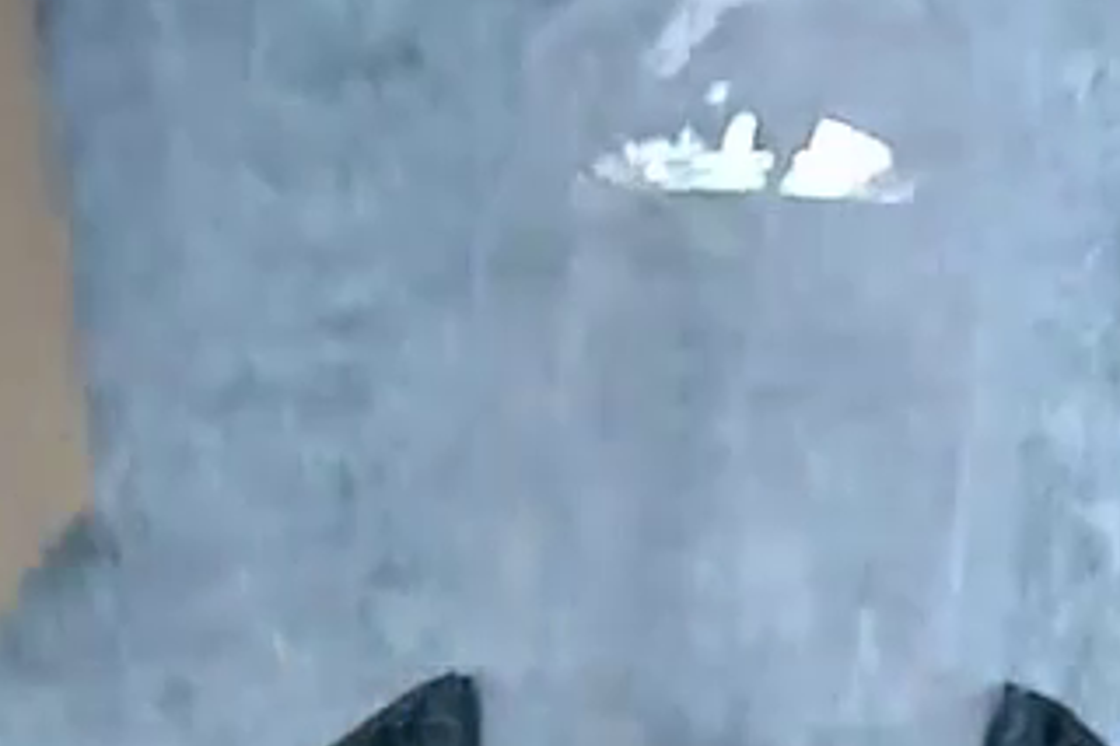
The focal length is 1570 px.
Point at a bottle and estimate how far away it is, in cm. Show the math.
Location: (747, 443)
Endpoints: (496, 491), (992, 521)
Span in the image = √((992 − 496)² + (521 − 491)²) = 497 px
Actual span ≈ 5.2 cm
Depth = focal length × actual span ÷ span in the image = 1570 × 5.2 ÷ 497 = 16.4 cm
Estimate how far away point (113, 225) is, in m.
0.157
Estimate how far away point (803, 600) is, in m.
0.157
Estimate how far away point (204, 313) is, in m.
0.160
